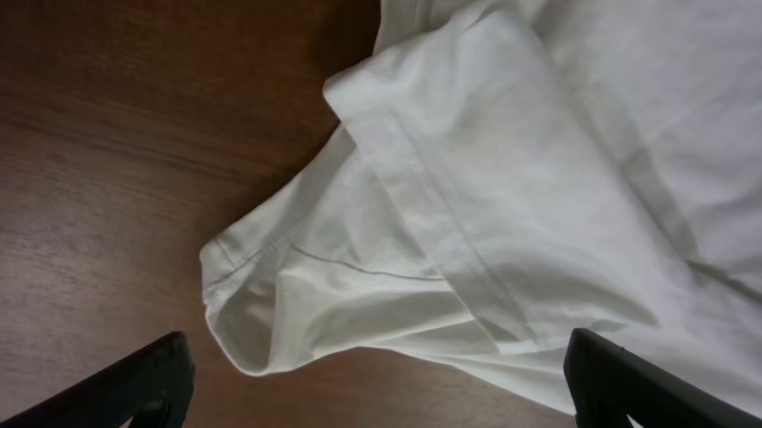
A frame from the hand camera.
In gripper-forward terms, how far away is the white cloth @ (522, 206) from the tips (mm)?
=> 88mm
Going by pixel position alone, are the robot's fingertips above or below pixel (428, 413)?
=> Above
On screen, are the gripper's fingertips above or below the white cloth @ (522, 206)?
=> Below
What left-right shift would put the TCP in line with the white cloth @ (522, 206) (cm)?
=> Right: 6.4cm
